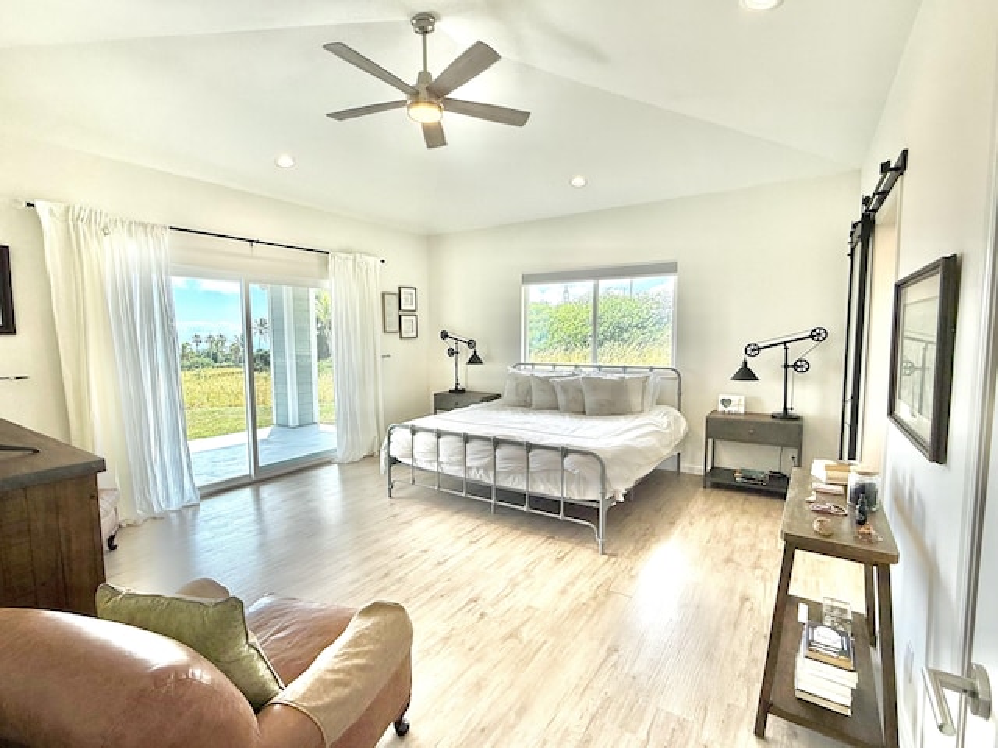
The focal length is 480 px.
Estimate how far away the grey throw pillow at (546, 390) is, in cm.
483.2
